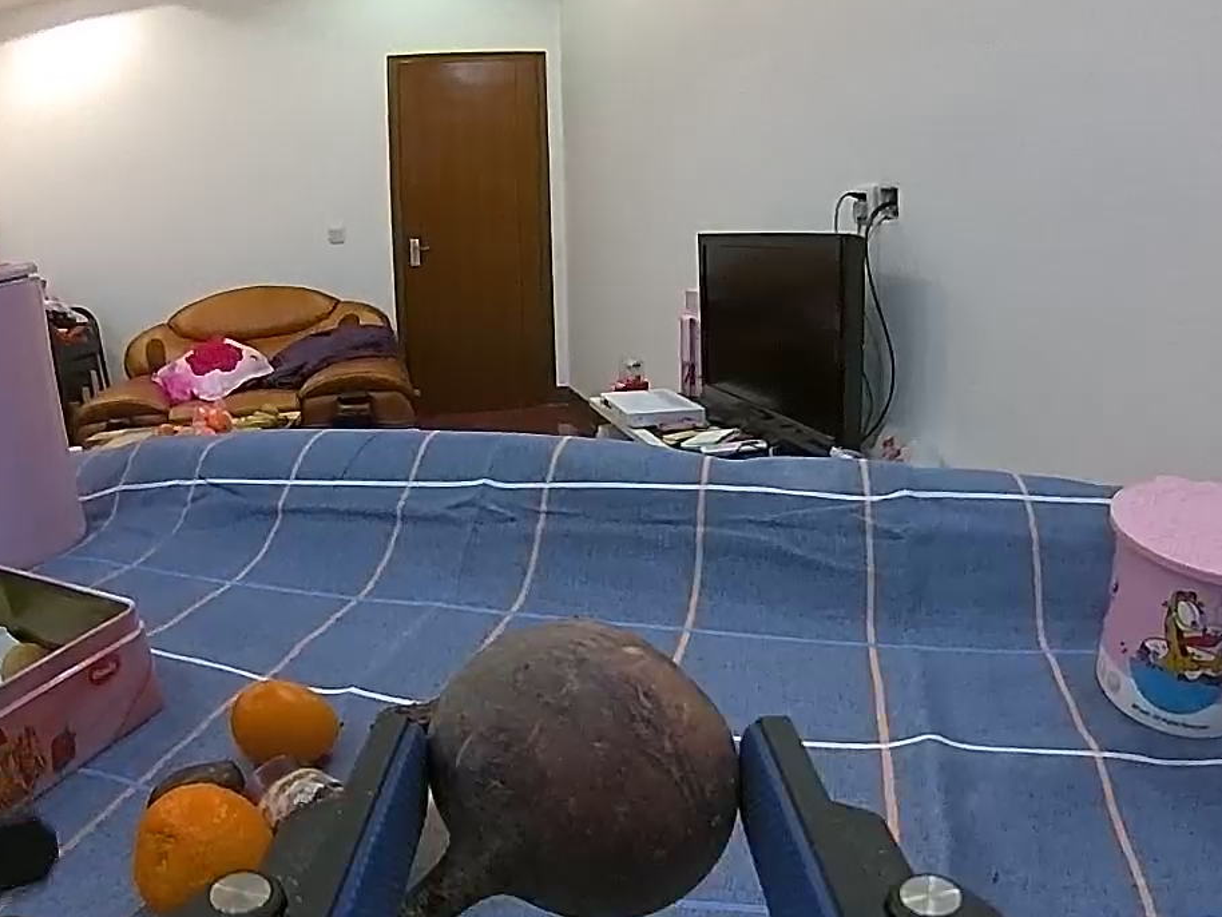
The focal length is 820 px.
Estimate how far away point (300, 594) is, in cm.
44.1
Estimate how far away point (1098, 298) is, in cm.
104.6
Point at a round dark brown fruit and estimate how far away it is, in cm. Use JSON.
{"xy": [579, 762], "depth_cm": 10.4}
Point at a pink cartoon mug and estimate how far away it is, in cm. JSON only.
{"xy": [1210, 575], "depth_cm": 23.9}
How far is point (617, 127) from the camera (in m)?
3.265
